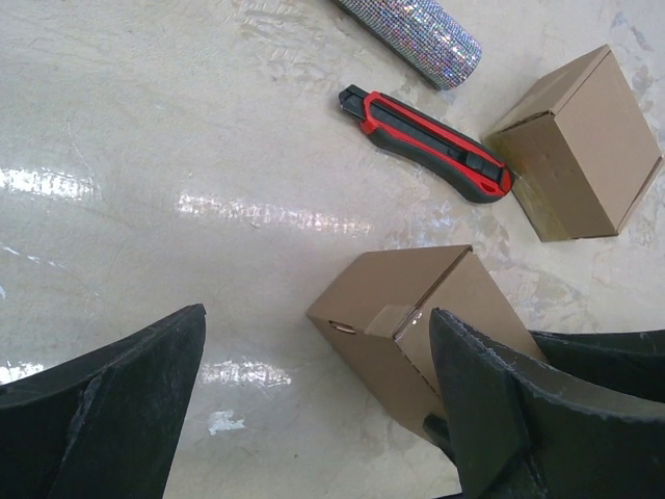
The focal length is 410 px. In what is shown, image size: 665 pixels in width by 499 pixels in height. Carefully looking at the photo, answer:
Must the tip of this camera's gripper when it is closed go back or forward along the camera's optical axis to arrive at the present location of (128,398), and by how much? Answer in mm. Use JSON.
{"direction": "back", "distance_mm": 55}

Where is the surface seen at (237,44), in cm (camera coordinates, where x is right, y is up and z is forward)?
(-6.3, 13.0, 25.0)

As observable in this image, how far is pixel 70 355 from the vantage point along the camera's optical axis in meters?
0.21

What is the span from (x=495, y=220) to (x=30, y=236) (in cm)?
31.6

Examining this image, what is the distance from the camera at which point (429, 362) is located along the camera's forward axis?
0.581ft

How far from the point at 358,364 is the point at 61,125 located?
0.686 feet

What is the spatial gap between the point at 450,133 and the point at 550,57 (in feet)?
0.55

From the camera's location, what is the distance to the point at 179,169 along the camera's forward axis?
0.764ft

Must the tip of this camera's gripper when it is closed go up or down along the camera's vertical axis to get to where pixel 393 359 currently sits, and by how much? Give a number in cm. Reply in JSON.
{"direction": "down", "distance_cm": 2.5}

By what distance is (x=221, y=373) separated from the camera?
0.24 meters

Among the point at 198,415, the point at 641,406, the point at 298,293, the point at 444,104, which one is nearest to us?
the point at 641,406

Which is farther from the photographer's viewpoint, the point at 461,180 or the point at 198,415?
the point at 461,180

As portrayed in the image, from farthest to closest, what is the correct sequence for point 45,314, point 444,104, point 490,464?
point 444,104 → point 45,314 → point 490,464

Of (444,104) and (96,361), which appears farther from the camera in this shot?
(444,104)

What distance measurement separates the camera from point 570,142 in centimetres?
28.4

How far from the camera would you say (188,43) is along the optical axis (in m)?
0.24

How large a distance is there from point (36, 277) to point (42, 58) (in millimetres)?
112

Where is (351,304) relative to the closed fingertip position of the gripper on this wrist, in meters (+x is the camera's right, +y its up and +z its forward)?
(0.015, -0.004, 0.076)

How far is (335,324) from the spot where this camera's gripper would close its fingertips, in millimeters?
80

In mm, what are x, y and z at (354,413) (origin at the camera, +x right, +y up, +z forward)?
(11, -109, 275)

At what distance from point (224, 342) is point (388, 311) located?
0.11 meters

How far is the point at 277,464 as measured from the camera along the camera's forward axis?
251mm

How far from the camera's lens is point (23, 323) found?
0.20 m

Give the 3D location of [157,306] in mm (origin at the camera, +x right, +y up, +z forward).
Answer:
(-102, -30, 225)

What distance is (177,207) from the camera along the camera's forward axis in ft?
0.76

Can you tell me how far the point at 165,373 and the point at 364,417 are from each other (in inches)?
7.66

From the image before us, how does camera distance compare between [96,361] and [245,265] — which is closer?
[96,361]
